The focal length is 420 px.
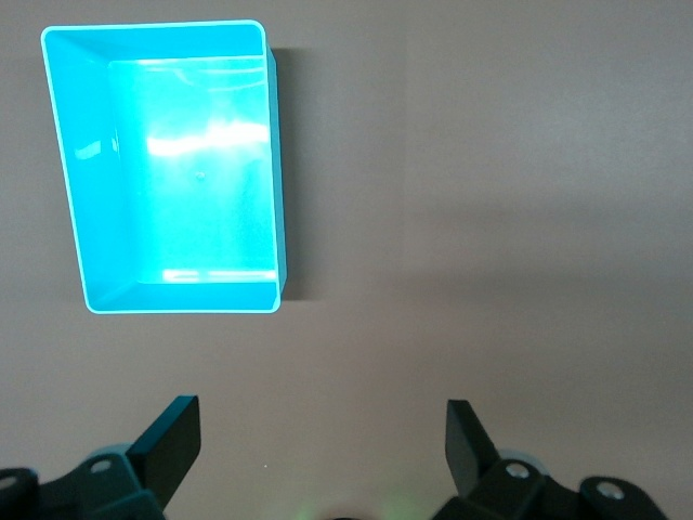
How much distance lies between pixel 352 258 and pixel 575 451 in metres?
0.464

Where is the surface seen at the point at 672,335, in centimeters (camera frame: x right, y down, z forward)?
(46.8, 10.2, 60.2)

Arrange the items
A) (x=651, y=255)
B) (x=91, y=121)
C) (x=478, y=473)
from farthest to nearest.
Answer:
(x=651, y=255)
(x=91, y=121)
(x=478, y=473)

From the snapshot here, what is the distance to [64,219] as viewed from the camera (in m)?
0.587

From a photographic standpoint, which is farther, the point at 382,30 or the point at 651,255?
the point at 651,255

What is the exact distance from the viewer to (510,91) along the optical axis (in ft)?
1.750

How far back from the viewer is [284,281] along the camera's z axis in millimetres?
568

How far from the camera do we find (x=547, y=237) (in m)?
0.575

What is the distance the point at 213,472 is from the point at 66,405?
254mm

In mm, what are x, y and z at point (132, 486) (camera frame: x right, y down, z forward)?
(-52, 53, 100)

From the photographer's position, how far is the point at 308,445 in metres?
0.660

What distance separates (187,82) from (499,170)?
425mm

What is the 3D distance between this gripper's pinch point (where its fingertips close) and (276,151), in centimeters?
41.2

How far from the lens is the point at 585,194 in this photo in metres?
0.560

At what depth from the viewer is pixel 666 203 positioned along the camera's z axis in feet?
1.837

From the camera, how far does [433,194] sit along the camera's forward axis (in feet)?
1.857

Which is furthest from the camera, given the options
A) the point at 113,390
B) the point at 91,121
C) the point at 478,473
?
the point at 113,390

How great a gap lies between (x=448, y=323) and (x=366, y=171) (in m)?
0.246

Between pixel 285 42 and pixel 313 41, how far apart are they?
0.117 ft

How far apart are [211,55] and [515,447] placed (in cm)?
71.3

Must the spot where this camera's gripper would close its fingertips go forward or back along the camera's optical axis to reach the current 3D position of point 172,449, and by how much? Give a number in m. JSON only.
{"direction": "back", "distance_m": 0.034}

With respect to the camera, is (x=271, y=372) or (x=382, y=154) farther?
(x=271, y=372)

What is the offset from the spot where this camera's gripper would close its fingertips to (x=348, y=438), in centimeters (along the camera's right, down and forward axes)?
(0.7, 20.9, 49.0)

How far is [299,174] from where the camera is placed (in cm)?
56.5

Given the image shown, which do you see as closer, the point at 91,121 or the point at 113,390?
the point at 91,121

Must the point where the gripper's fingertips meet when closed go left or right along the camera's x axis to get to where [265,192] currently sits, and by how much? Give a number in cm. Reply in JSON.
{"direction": "left", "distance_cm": 10.4}

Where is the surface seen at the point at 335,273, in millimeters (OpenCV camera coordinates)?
(-21, 13, 595)
